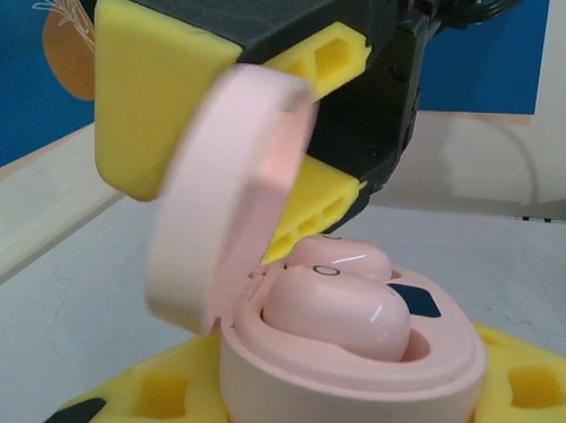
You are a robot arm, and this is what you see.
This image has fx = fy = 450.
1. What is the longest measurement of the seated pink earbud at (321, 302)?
0.020 m
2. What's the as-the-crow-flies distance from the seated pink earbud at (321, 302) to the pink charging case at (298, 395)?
0.012 m
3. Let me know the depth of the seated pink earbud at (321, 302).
0.060 m
